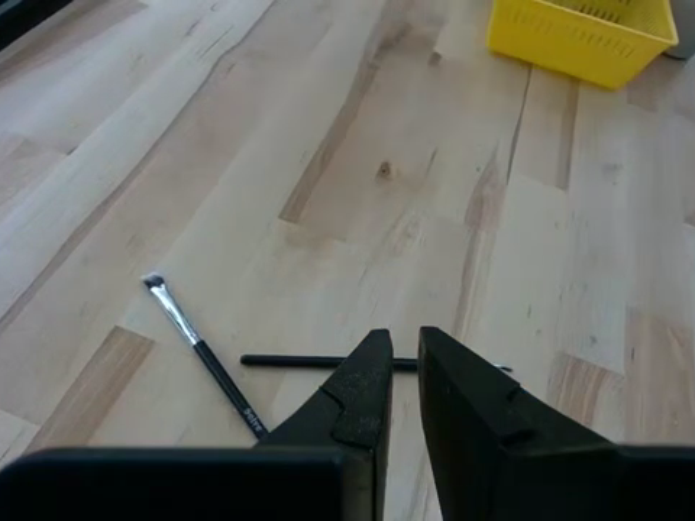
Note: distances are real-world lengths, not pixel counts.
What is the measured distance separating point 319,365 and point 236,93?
0.674 feet

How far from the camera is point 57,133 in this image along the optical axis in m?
0.29

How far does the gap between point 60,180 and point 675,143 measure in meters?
0.45

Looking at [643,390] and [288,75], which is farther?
[288,75]

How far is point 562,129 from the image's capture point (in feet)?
1.19

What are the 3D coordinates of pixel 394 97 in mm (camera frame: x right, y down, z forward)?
(36, -122, 352)

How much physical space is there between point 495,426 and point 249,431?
17.2cm

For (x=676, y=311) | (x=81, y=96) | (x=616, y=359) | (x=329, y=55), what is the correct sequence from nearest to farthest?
(x=616, y=359) → (x=676, y=311) → (x=81, y=96) → (x=329, y=55)

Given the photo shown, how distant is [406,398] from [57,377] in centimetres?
16.1

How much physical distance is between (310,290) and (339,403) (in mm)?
187

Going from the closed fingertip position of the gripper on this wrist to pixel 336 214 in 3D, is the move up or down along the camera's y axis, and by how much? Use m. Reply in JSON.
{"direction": "up", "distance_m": 0.048}

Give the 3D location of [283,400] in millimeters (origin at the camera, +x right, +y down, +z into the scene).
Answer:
(-30, 66, 221)

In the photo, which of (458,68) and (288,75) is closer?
(288,75)

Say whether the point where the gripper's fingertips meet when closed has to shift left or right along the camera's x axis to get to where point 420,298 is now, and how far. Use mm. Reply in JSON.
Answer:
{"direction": "right", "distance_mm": 28}

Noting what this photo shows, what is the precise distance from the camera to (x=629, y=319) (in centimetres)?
27.3

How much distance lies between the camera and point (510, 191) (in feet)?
1.04

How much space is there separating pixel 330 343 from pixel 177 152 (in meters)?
0.16

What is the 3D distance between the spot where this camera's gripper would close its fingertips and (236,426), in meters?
0.13

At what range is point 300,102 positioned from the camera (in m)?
0.34

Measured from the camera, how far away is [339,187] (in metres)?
0.30

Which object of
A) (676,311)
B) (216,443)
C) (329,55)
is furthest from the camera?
(329,55)

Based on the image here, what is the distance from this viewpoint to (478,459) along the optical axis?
0.07m

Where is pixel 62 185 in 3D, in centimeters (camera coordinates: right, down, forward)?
(-16.1, -4.2, 26.9)

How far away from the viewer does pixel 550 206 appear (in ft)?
1.03

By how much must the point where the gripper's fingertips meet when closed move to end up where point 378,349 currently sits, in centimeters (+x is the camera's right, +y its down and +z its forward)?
(-0.7, -0.3, -1.7)

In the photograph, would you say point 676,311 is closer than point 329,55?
Yes

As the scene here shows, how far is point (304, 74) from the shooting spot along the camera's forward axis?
35.2 cm
